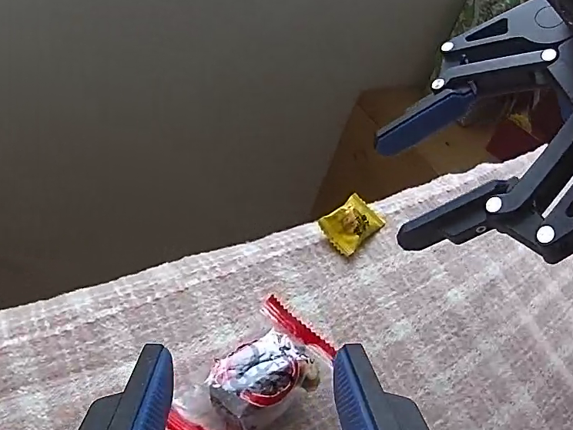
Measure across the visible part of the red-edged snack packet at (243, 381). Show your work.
True size ≈ 3.6 cm
Endpoints: (216, 358), (281, 414)
Apparent size = √((281 − 216)² + (414 − 358)²) = 86 px
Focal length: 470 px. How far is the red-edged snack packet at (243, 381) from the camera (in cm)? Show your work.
Distance = focal length × true size ÷ apparent size = 470 × 3.6 ÷ 86 = 19.7 cm
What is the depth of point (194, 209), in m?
0.857
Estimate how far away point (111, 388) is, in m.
0.203
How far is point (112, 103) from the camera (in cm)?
59.0
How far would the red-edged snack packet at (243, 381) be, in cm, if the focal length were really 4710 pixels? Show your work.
Distance = focal length × true size ÷ apparent size = 4710 × 3.6 ÷ 86 = 197.2 cm
